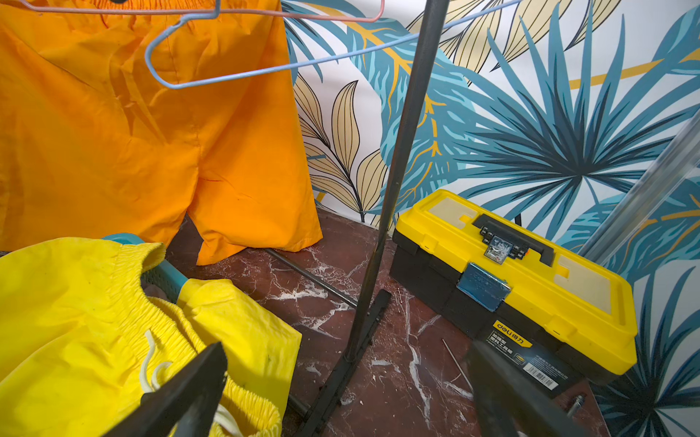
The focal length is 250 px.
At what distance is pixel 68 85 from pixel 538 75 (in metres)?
0.81

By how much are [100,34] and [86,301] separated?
1.049ft

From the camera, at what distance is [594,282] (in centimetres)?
38.0

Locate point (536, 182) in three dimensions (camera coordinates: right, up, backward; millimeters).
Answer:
(436, 69, -555)

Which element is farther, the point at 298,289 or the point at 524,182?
the point at 524,182

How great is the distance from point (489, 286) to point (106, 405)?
0.50 metres

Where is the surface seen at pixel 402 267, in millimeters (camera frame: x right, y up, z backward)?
(126, -103, -526)

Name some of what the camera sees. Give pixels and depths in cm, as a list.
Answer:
- yellow-lidded black plastic toolbox (511,287): 37.5 cm

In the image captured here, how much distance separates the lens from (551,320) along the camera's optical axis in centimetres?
34.9

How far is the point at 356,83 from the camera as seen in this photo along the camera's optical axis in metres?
0.60

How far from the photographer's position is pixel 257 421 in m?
0.20

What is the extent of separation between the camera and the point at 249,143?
1.556ft

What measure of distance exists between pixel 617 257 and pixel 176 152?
91.0cm

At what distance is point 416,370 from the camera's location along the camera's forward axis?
1.353 feet

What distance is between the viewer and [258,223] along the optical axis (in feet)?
1.73

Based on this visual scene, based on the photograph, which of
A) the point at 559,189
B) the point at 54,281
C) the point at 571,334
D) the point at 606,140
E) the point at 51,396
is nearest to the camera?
the point at 51,396

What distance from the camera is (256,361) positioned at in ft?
0.90

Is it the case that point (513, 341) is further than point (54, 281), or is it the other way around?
point (513, 341)
